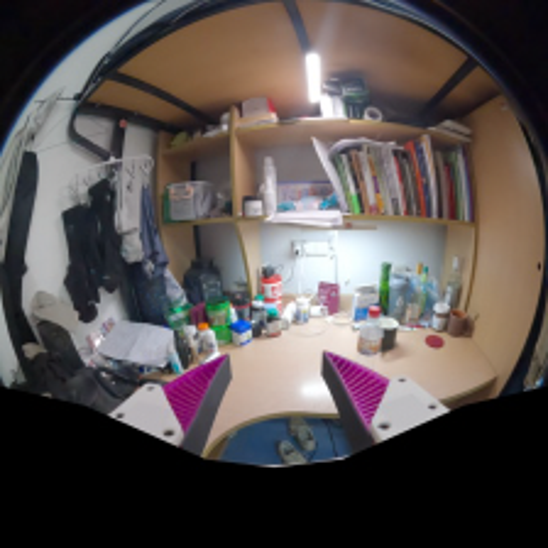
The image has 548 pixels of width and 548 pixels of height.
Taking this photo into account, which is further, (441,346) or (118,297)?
(118,297)

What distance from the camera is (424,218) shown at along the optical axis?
0.630 meters

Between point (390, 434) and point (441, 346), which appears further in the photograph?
point (441, 346)

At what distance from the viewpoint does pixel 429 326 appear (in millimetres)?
767

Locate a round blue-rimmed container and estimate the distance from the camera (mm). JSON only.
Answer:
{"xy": [240, 331], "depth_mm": 777}

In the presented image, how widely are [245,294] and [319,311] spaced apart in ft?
1.166

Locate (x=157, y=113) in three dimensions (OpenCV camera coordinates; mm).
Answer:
(-531, -718, 635)

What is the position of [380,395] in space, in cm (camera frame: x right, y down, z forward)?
(5.1, 5.9, 8.1)

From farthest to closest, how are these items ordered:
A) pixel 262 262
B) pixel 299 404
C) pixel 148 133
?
pixel 262 262 > pixel 148 133 > pixel 299 404

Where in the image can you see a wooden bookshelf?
[365, 221]

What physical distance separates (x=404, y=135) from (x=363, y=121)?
20.7 centimetres

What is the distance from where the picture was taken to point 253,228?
0.960 meters

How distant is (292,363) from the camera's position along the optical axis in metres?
0.674

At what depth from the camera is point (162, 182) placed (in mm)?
842

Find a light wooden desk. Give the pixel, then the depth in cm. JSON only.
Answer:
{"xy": [294, 363], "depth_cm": 67.4}

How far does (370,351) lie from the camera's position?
2.143 feet

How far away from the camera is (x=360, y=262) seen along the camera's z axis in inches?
43.32

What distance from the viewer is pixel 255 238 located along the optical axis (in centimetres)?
99.9

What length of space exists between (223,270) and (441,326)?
4.029 feet

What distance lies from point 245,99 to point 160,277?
84.2 cm
